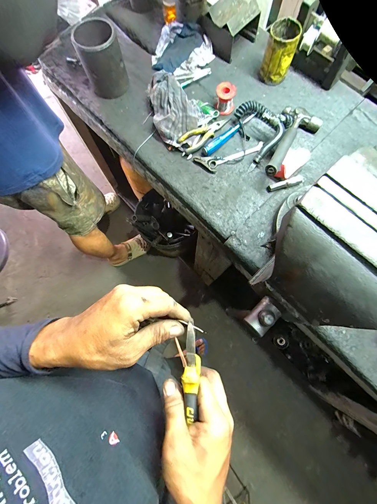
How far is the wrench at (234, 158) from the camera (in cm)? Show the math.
Edges: (193, 161), (263, 145)
Physical size across the line of sight ≈ 18.9 cm
Size in pixels = √((263 − 193)² + (161 − 145)²) = 72 px
Focal length ≈ 220 px
Depth = focal length × physical size ÷ size in pixels = 220 × 18.9 ÷ 72 = 57.8 cm
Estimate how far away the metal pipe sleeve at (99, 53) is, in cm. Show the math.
Edges: (85, 19), (120, 96)
Physical size across the line of sight ≈ 23.2 cm
Size in pixels = √((120 − 85)² + (96 − 19)²) = 85 px
Depth = focal length × physical size ÷ size in pixels = 220 × 23.2 ÷ 85 = 60.0 cm
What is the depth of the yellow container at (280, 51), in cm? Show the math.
Edges: (289, 17), (267, 84)
Physical size across the line of sight ≈ 19.0 cm
Size in pixels = √((289 − 267)² + (84 − 17)²) = 71 px
Depth = focal length × physical size ÷ size in pixels = 220 × 19.0 ÷ 71 = 58.9 cm
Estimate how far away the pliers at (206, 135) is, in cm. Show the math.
Edges: (180, 149), (228, 118)
Physical size across the line of sight ≈ 15.2 cm
Size in pixels = √((228 − 180)² + (149 − 118)²) = 57 px
Depth = focal length × physical size ÷ size in pixels = 220 × 15.2 ÷ 57 = 58.7 cm
